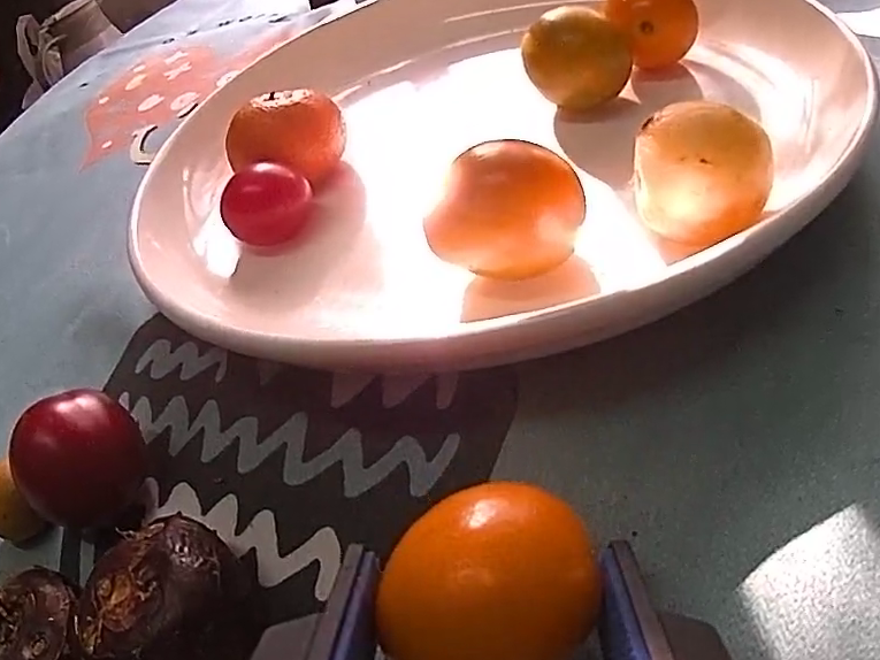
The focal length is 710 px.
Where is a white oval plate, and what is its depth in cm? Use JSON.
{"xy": [422, 67], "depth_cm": 29.7}
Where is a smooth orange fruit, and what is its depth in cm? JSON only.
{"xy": [487, 597], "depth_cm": 10.2}
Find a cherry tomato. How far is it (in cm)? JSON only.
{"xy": [262, 197], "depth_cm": 21.4}
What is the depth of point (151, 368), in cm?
21.2
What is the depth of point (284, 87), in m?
0.288
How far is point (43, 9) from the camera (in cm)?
120.2
